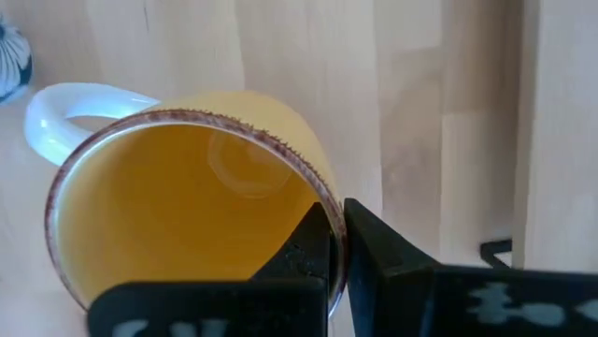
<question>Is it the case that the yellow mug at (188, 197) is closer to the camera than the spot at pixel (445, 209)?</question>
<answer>yes</answer>
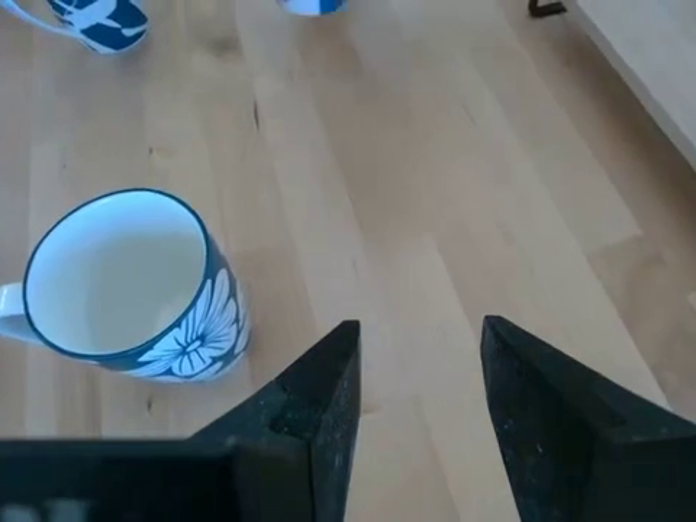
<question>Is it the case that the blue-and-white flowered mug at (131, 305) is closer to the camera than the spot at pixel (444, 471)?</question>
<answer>yes</answer>
